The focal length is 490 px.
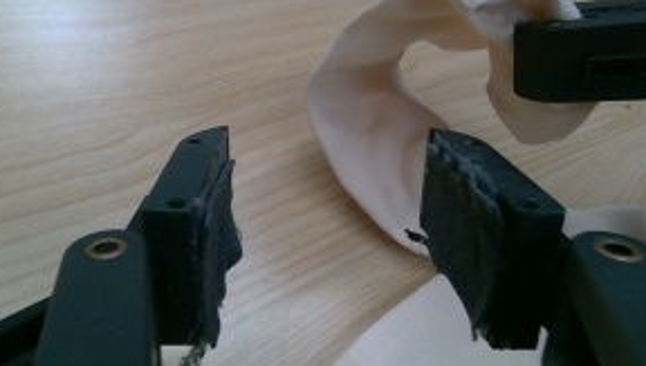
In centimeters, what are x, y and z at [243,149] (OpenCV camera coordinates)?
(-3.1, -1.3, 18.4)

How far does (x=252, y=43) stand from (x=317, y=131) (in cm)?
7.1

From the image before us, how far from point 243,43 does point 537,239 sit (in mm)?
181

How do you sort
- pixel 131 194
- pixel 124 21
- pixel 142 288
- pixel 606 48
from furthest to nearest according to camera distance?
1. pixel 124 21
2. pixel 131 194
3. pixel 606 48
4. pixel 142 288

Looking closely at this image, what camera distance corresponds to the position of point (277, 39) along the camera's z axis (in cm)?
23.6

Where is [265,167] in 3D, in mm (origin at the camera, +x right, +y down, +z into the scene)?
(-22, -6, 182)

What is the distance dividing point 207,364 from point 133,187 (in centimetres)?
6.3

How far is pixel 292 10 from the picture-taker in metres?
0.26

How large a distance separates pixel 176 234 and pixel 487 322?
0.05 m

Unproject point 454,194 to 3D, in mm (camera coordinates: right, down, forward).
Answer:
(23, 2, 90)

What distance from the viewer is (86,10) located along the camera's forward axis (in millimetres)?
202

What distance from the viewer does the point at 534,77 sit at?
14.3cm

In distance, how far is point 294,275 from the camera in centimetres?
15.9

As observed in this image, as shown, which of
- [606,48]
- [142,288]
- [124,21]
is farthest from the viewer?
[124,21]

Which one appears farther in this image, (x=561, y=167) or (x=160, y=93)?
(x=561, y=167)

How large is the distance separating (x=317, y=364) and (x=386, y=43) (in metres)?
0.11

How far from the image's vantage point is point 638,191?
0.26 metres

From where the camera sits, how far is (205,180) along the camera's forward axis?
0.08 m

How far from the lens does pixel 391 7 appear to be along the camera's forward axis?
0.16 meters

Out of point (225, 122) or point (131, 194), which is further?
point (225, 122)

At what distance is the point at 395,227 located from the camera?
180mm

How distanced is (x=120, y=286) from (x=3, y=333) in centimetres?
1.8

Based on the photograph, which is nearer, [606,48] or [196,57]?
[606,48]
